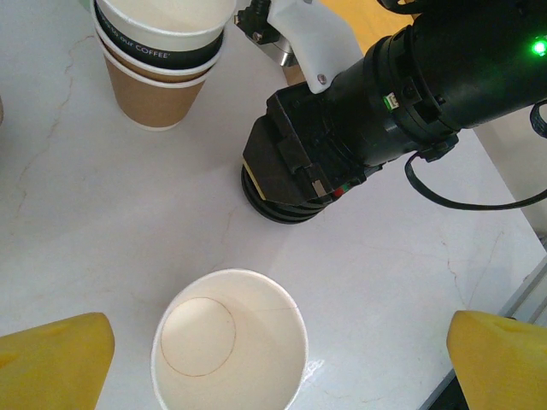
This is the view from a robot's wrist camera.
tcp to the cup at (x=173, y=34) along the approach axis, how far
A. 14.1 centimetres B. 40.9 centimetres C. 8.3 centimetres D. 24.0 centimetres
A. 14.1 centimetres
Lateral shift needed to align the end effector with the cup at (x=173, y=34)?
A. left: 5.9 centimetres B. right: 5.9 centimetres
A. left: 5.9 centimetres
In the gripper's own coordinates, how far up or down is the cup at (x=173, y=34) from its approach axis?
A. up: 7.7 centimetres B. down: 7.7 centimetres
A. up: 7.7 centimetres
